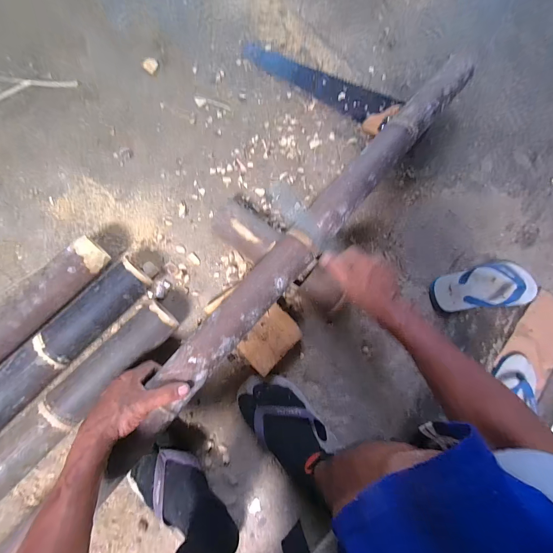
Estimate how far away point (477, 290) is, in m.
0.644
